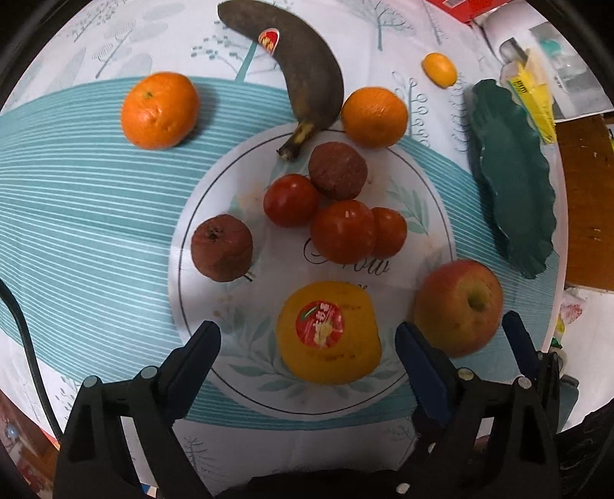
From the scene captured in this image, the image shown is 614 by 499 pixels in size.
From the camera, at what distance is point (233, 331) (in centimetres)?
12.7

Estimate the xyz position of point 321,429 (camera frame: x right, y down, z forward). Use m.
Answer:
(0.012, 0.130, 0.148)

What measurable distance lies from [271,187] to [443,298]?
112mm

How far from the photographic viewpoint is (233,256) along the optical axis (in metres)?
0.100

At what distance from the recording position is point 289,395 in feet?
0.455

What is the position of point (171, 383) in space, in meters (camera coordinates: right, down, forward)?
(-0.046, 0.042, 0.063)

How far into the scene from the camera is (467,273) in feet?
0.385

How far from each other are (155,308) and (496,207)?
0.859ft

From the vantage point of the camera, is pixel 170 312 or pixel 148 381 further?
pixel 170 312

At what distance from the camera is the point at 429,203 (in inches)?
6.08

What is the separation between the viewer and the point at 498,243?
18.3 cm

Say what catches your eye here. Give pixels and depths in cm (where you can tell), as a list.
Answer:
- yellow stickered fruit (329, 332): 9.6 cm
- small kumquat (439, 69)
- dark banana (303, 65): 10.0 cm

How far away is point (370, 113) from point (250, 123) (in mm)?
69

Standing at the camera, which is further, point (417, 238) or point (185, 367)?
point (417, 238)

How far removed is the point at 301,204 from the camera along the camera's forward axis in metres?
0.108

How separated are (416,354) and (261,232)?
0.322 feet

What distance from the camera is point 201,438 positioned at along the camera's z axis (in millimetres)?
125

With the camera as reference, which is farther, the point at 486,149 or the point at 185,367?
the point at 486,149
